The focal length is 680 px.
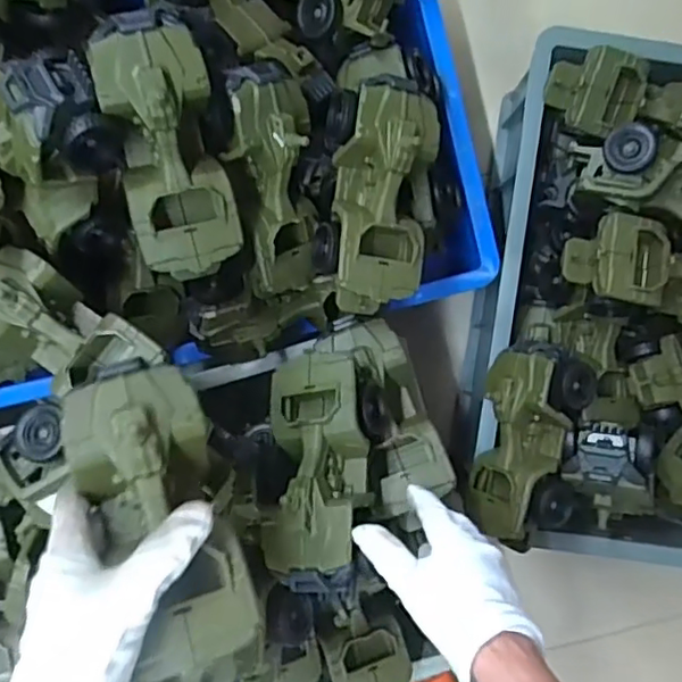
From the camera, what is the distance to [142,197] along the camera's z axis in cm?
50.8

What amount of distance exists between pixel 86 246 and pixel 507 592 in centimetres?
43.3

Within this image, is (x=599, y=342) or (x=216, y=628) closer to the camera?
(x=216, y=628)

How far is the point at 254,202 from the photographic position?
57.2cm

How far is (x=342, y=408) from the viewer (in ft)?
1.766

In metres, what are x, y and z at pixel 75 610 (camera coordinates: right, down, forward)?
(-0.130, 0.132, 0.333)

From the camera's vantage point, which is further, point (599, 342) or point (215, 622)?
point (599, 342)

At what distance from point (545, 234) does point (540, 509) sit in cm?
29.0

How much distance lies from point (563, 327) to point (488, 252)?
4.27 inches

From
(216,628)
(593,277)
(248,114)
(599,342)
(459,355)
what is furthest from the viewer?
(459,355)

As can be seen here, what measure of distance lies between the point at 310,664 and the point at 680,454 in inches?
16.26

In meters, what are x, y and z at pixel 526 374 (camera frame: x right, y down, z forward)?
(0.170, 0.031, 0.625)

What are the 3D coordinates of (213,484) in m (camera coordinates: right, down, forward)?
(-0.094, 0.106, 0.503)

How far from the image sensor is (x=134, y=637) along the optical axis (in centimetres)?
33.0

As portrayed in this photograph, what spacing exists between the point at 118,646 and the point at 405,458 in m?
0.323

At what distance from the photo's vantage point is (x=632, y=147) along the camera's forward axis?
0.599 m

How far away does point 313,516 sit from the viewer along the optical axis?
506 millimetres

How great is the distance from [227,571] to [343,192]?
34.2 cm

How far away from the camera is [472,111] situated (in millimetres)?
850

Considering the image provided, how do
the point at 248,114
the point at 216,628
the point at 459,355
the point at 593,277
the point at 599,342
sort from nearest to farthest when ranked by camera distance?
the point at 216,628, the point at 248,114, the point at 593,277, the point at 599,342, the point at 459,355

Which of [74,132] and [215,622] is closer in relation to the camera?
[215,622]

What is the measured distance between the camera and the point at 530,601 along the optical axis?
83.2 centimetres

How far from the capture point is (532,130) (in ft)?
2.238
